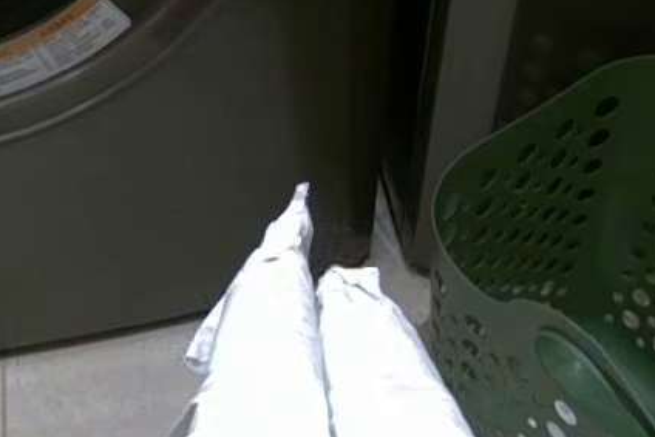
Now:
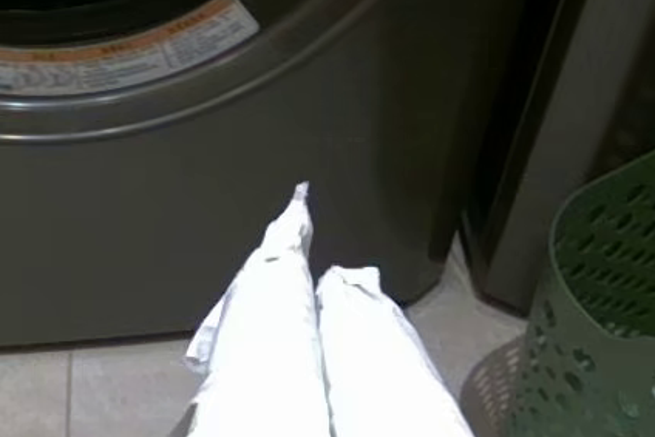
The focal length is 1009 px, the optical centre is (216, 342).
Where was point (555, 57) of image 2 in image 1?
[439, 22]
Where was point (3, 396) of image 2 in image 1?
out of view
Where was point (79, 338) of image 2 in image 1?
[11, 347]
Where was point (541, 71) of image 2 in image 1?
[430, 38]
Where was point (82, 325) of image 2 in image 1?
[11, 333]
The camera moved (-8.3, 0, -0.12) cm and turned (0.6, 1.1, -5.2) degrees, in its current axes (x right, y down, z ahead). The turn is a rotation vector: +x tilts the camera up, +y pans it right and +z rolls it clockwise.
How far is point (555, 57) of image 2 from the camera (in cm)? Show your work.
Same point in image 1: (439, 22)
Lens distortion: small
Corrected for the turn = (439, 22) rotated by (-0.6, -1.1, 5.2) degrees = (445, 55)
Parallax in x = 445 - 555 = -110 px
Pixels from centre = 445 - 216 = 229 px
Depth = (focal length · move right - pixels from centre · move ahead) / parallax = (1009 · (-8.3) - 229 · (-0.12)) / (-110) = (-8374.7 - (-27.48)) / (-110) = -8347.22 / (-110) = 75.9 cm
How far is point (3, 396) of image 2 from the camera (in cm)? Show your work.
Same point in image 1: out of view, so can't triangulate
Depth by eye ≈ 94.0 cm
